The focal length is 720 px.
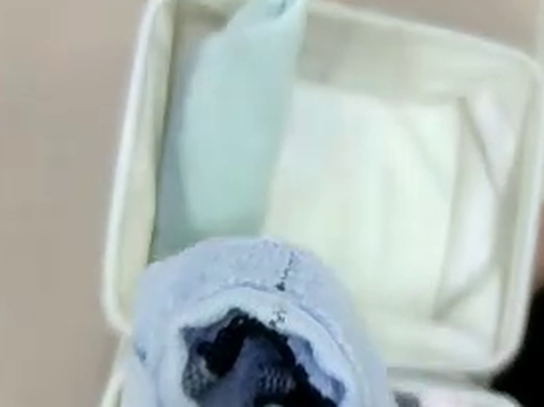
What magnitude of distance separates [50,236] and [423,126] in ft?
1.020

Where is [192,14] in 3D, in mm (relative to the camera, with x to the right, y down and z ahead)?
(-52, -122, 457)

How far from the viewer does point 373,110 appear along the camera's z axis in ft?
1.898

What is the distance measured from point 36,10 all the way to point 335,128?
0.259 metres

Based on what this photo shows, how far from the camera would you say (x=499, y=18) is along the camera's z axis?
60.1 centimetres

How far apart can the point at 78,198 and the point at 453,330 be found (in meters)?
0.298

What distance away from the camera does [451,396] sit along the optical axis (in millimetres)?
452

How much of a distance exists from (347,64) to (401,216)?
13.1 centimetres

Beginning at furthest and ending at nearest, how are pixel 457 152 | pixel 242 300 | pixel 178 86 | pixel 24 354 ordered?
pixel 457 152 → pixel 24 354 → pixel 178 86 → pixel 242 300

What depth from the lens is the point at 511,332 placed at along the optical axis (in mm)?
481

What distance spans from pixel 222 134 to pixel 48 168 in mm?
180

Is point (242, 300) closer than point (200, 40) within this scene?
Yes

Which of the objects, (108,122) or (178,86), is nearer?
(178,86)

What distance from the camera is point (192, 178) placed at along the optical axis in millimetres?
465

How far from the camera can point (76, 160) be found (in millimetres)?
549

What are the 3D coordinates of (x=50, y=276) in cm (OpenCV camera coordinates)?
(-17.2, 5.6, 54.3)

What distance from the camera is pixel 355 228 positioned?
573 millimetres

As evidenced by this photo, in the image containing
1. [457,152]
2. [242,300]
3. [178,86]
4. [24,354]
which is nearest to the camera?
[242,300]

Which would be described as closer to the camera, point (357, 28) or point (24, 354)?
point (357, 28)

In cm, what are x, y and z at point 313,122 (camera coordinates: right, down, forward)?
(3.3, -6.4, 57.1)

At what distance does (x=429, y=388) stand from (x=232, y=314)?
37.6cm

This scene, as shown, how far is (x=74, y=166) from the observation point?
1.798 ft

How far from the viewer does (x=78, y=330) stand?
545 mm
